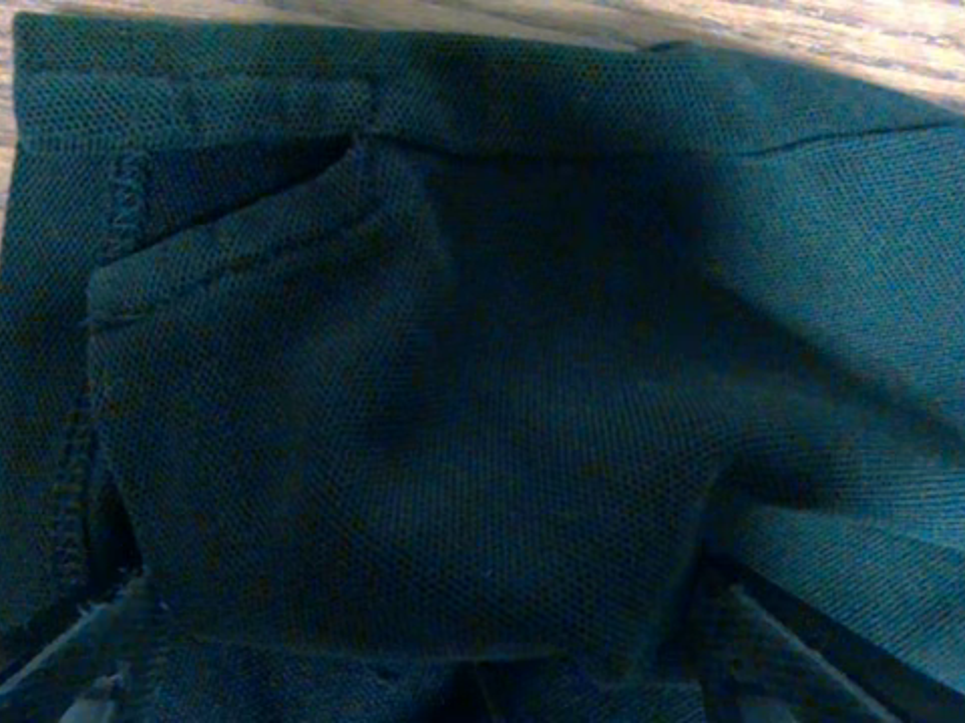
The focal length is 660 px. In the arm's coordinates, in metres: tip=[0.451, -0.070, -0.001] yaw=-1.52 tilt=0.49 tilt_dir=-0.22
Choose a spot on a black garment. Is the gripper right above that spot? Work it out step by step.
Black garment: at (513, 332)
Spot straight below the gripper: (411, 593)
Offset right in the image ≈ 0.015 m
Offset up in the image ≈ 0.038 m
Image right, in the arm's axes = (cos(yaw), sin(yaw)) = (cos(-1.52), sin(-1.52)) = (0.051, -0.999)
Image up, in the arm's axes = (-sin(yaw), cos(yaw)) = (0.999, 0.051)
Move = offset right × image right + offset up × image up = 0.015 × (0.051, -0.999) + 0.038 × (0.999, 0.051) = (0.039, -0.013) m
New position = tip + move = (0.451, -0.070) + (0.039, -0.013) = (0.490, -0.083) m
Distance to move = √(0.039² + (-0.013)²) = 0.041 m
Lined up (within 0.02 m)? 0.041 ≥ 0.02, so no
